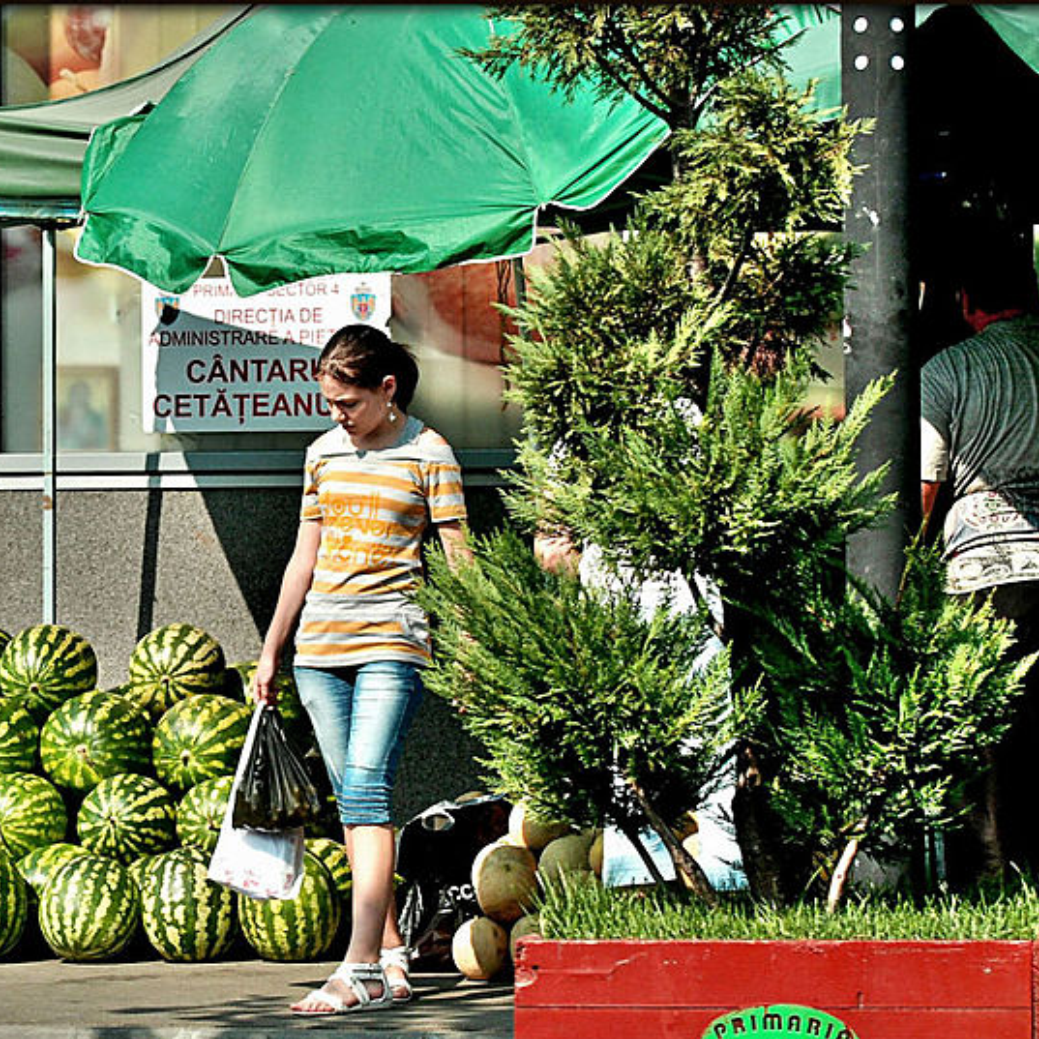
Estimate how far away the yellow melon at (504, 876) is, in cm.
1629.7
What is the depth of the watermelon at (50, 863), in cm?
1764.1
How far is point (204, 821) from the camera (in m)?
17.734
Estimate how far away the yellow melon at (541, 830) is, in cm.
1664.1
